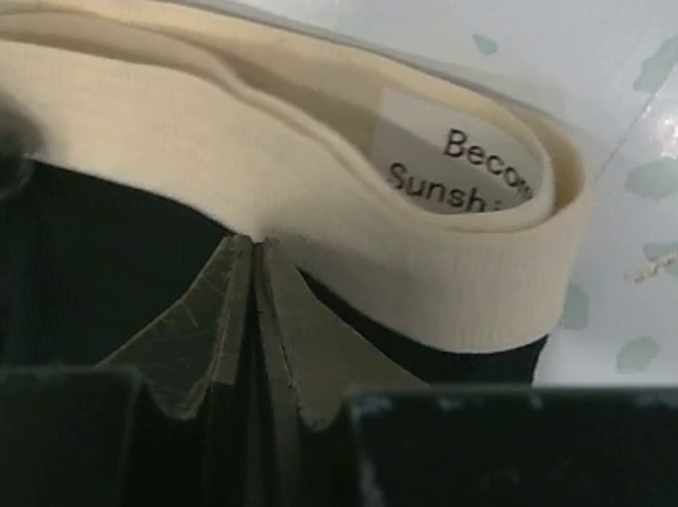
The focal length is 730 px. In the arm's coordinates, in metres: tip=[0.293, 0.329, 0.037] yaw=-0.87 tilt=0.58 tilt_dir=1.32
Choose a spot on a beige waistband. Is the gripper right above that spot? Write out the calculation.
Beige waistband: at (451, 189)
Where the gripper would land: (290, 197)
Offset right in the picture ≈ 0.038 m
Offset up in the picture ≈ 0.014 m
Picture right, in the arm's axes = (cos(yaw), sin(yaw)) = (cos(-0.87), sin(-0.87)) = (0.645, -0.764)
Picture up, in the arm's axes = (-sin(yaw), cos(yaw)) = (0.764, 0.645)
Move = offset right × picture right + offset up × picture up = 0.038 × (0.645, -0.764) + 0.014 × (0.764, 0.645) = (0.035, -0.020) m
Goal = tip + move = (0.293, 0.329) + (0.035, -0.020) = (0.328, 0.309) m
Length of the move = √(0.035² + (-0.020)²) = 0.040 m
Lined up (within 0.02 m)? 0.040 ≥ 0.02, so no
